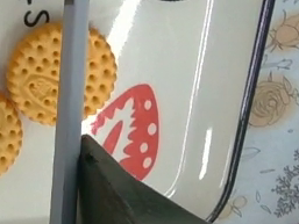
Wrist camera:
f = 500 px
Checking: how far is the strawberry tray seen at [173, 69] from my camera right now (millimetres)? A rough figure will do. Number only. 249
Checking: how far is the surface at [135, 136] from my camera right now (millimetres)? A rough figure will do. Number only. 256
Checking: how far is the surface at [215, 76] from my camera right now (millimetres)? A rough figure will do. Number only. 261
